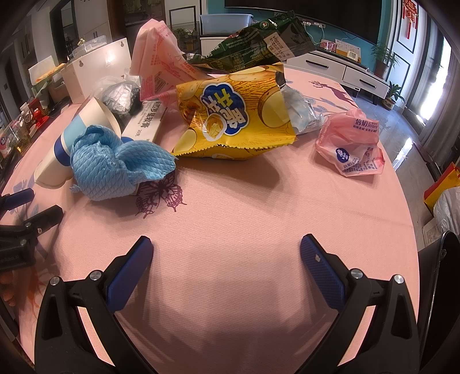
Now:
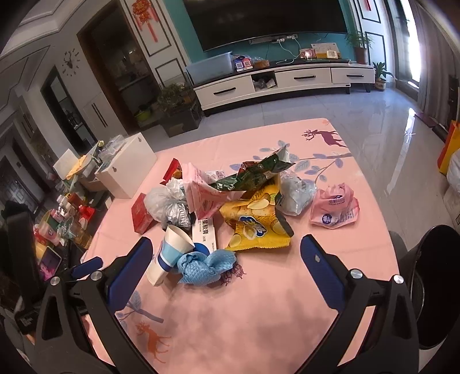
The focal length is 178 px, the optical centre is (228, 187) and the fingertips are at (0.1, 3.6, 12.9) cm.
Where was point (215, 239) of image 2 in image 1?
[155, 137]
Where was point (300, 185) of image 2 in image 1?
[306, 102]
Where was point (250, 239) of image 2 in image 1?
[211, 141]
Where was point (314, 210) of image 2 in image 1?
[327, 130]
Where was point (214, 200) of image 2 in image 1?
[174, 84]
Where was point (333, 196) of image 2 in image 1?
[362, 118]
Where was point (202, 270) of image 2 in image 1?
[99, 157]
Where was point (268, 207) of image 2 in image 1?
[264, 72]
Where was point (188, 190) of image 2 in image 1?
[141, 40]
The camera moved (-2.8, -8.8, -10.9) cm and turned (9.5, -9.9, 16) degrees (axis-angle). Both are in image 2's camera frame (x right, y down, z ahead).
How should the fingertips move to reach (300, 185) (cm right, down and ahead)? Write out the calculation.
In image 1: (306, 102)
Lens distortion: too large to triangulate
Depth ≈ 27.8 cm
Right of the camera ≈ 11.9 cm
Down from the camera ≈ -0.4 cm
Offset = (right, down, depth) − fingertips = (11.9, -0.4, 27.8) − (0.1, 3.6, 12.9) = (11.8, -4.0, 14.9) cm
If I closed now, would that point be between the fingertips? no
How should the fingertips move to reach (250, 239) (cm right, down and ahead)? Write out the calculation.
In image 1: (211, 141)
Lens distortion: small
Without the rotation = (211, 141) rotated by (-9.5, 9.9, -16) degrees = (234, 173)
Parallax in y = 173 − 239 = -66 px
Pixels from centre = 173 − 187 = -14 px
Depth = (focal length × move down − pixels from centre × move ahead) ÷ parallax = (178 × (-8.8) − (-14) × (-10.9)) ÷ (-66) = (-1566.4 − 152.6) ÷ (-66) = -1719 ÷ (-66) = 26.0 cm
Right of the camera ≈ 3.3 cm
Down from the camera ≈ 7.9 cm
Offset = (right, down, depth) − fingertips = (3.3, 7.9, 26.0) − (0.1, 3.6, 12.9) = (3.2, 4.3, 13.1) cm
If I closed now, would that point be between the fingertips? no
